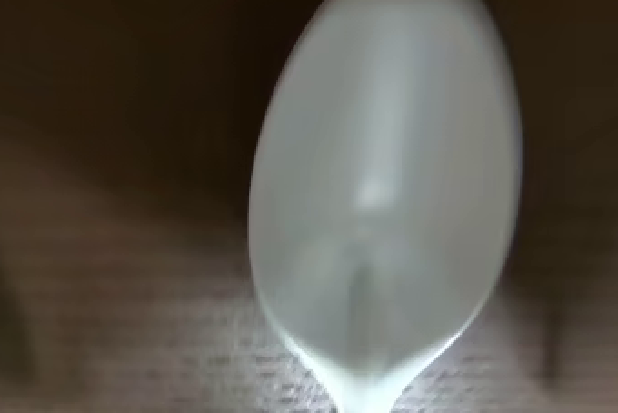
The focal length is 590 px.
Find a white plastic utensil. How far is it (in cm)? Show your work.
Pixel: (384, 193)
Edges: (251, 252), (489, 291)
Apparent size = sqrt((489 - 251)^2 + (291 - 252)^2) = 241 px
True size: about 3.6 cm
Depth = focal length * true size / apparent size = 590 * 3.6 / 241 = 8.8 cm
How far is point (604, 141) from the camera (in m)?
0.09
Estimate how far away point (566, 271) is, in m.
0.10
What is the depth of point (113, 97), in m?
0.09
